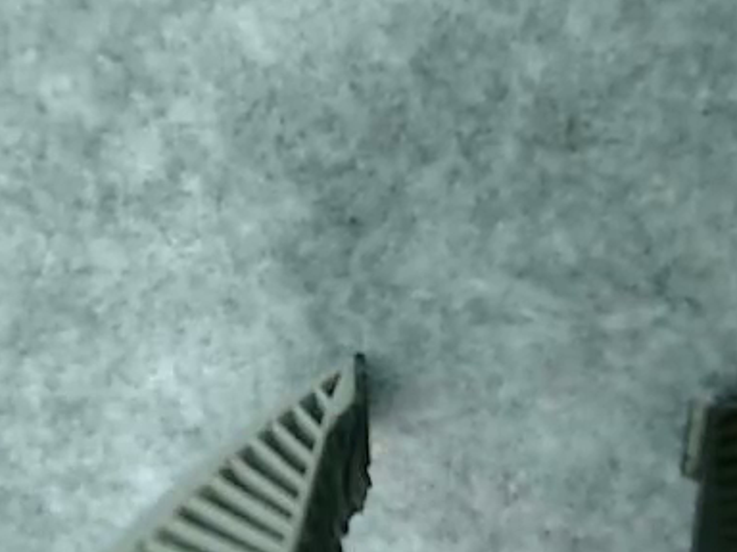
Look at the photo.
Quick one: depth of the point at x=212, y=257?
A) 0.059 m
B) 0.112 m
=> B
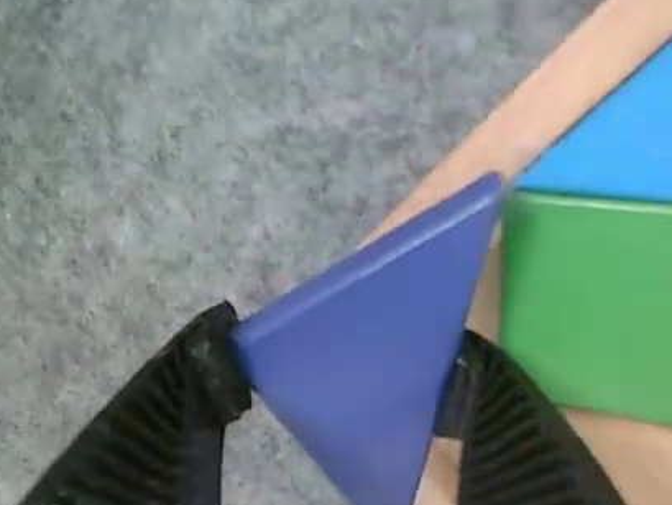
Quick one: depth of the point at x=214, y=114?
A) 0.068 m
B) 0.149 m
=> B
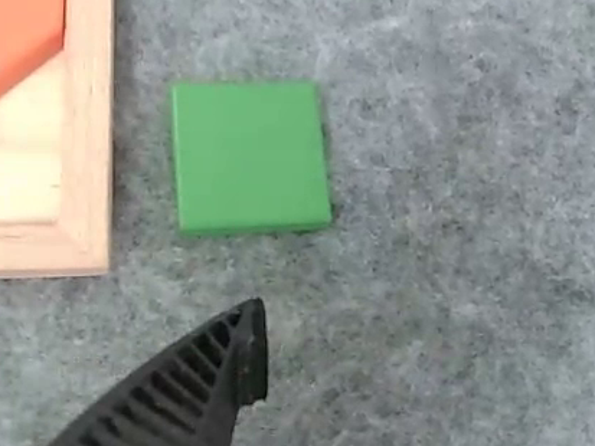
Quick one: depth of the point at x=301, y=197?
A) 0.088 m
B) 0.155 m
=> B
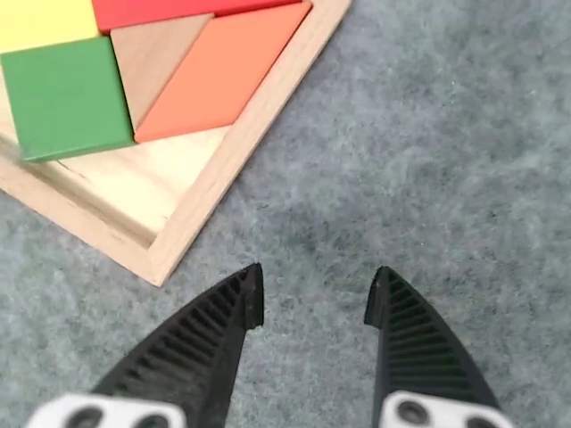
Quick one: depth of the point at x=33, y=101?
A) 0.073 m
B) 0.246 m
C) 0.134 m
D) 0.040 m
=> C
